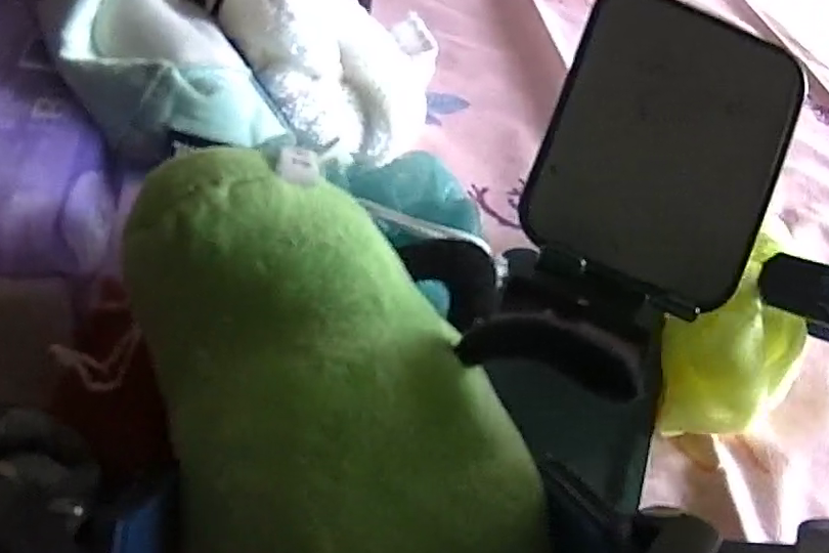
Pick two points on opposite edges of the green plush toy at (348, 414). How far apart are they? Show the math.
Physical size: about 5.9 cm
Edge pixels: (173, 446), (492, 388)
Size in the image = sqrt((492 - 173)^2 + (446 - 388)^2) = 324 px
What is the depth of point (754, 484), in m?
0.232
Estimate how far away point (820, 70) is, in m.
0.528
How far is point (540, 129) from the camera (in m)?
0.365
